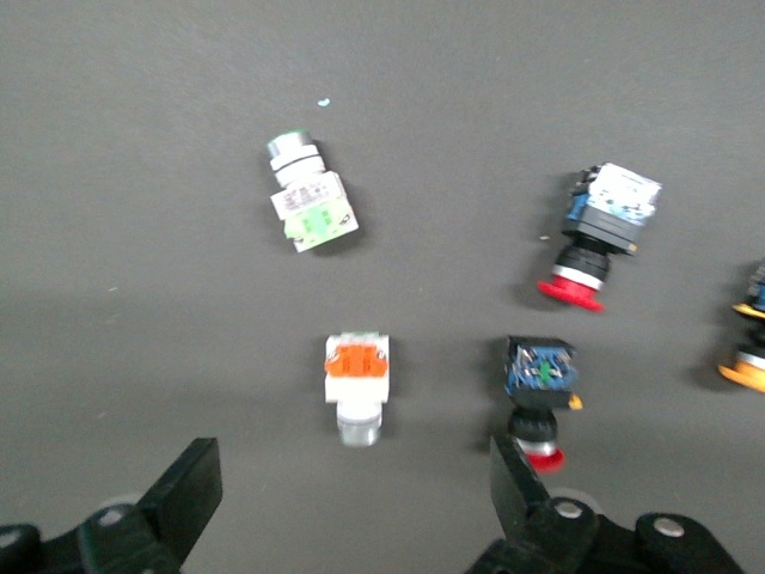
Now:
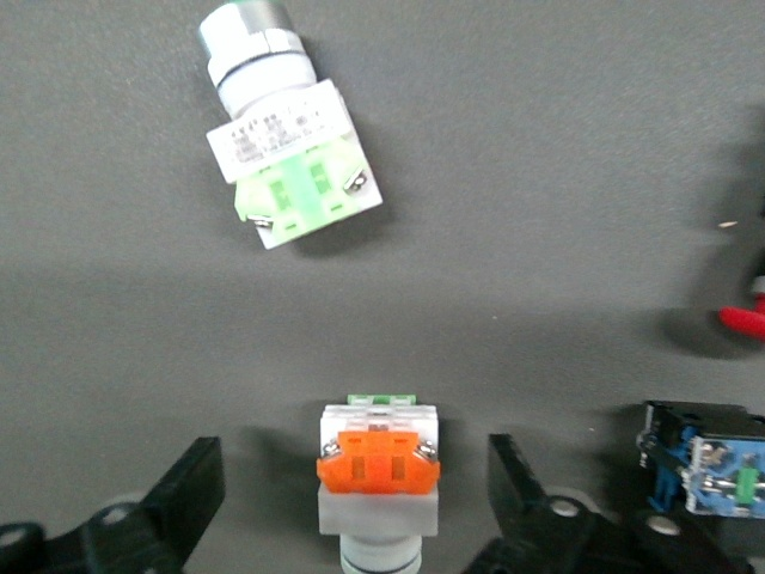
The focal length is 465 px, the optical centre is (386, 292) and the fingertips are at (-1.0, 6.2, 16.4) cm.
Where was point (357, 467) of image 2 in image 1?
[345, 364]
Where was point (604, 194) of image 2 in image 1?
[478, 222]
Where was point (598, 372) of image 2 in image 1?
[479, 318]
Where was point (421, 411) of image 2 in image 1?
[380, 338]
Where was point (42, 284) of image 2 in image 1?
[171, 270]
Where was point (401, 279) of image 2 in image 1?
[369, 267]
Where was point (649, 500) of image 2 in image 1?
[507, 389]
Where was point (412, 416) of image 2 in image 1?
[375, 340]
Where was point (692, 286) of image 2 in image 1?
[527, 271]
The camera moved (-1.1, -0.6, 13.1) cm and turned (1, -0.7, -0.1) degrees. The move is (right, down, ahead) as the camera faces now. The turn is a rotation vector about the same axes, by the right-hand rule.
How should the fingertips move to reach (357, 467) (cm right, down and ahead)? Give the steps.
Match in image 1: (345, 364)
Lens distortion: small
With the camera's turn undone = (345, 364) rotated by (-1, 0.7, 0.1) degrees = (350, 372)
Shift in y = 372 − 467 = -95 px
Pixels from centre = 372 − 292 = 80 px
Depth = (focal length × move down − pixels from centre × move ahead) / shift = (465 × (-0.6) − 80 × 13.1) / (-95) = (-279 − 1048) / (-95) = -1327 / (-95) = 14.0 cm
Right of the camera = (x − centre x) × depth / focal length = (357 − 386) × 14.0 / 465 = -0.9 cm
Down from the camera = (y − centre y) × depth / focal length = (467 − 292) × 14.0 / 465 = 5.3 cm
From the fingertips = (right, down, depth) − fingertips = (-0.9, 5.3, 14.0) − (-1.0, 6.2, 16.4) = (0.1, -0.9, -2.4) cm
Would the fingertips close on that exact spot? maybe
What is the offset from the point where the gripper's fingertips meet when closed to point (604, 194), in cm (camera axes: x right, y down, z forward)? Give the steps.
Match in image 1: (478, 222)
Lens distortion: small
With the camera's turn undone = (478, 222) rotated by (-1, 0.7, 0.1) degrees = (484, 230)
Shift in x = 484 − 604 = -120 px
Pixels from centre = 484 − 386 = 98 px
Depth = (focal length × move right − pixels from centre × move ahead) / shift = (465 × (-1.1) − 98 × 13.1) / (-120) = (-511.5 − 1283.8) / (-120) = -1795.3 / (-120) = 15.0 cm
Right of the camera = (x − centre x) × depth / focal length = (604 − 386) × 15.0 / 465 = 7.0 cm
Down from the camera = (y − centre y) × depth / focal length = (194 − 292) × 15.0 / 465 = -3.2 cm
From the fingertips = (right, down, depth) − fingertips = (7.0, -3.2, 15.0) − (-1.0, 6.2, 16.4) = (8.0, -9.4, -1.4) cm
Would the fingertips close on that exact spot? no
